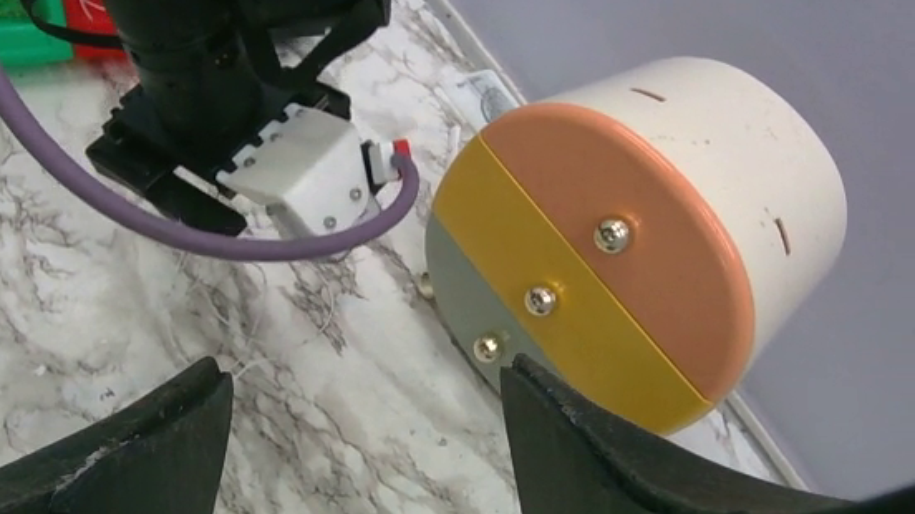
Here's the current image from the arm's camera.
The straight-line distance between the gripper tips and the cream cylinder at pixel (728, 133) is 334 mm.
